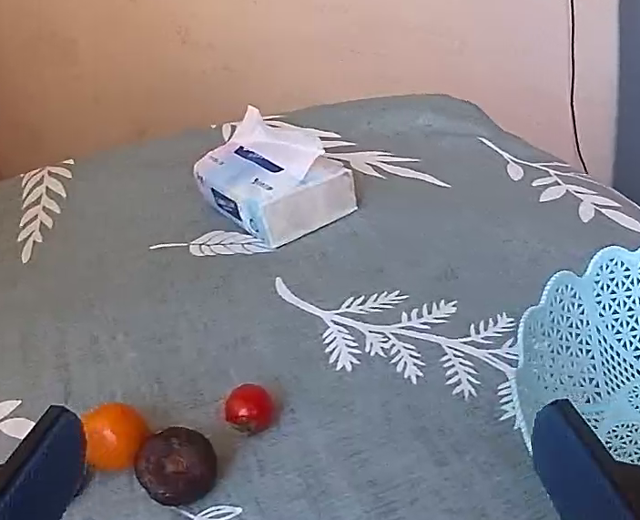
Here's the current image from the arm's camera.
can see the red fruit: Y.
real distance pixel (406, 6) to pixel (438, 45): 13 cm.
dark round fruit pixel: (176, 464)
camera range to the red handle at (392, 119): No red handle in this image.
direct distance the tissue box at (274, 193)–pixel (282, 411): 19 cm.
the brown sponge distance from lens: Not in frame.
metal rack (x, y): No metal rack in view.
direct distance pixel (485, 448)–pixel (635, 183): 156 cm.
